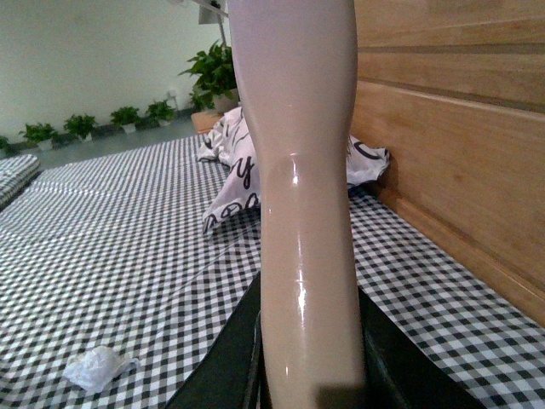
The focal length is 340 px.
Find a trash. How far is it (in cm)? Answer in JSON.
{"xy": [96, 369], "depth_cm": 43.4}
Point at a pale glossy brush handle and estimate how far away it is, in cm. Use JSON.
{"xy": [298, 170], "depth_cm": 8.8}
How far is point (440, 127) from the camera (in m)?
0.526
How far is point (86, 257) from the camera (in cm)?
74.2
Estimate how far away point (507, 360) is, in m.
0.377
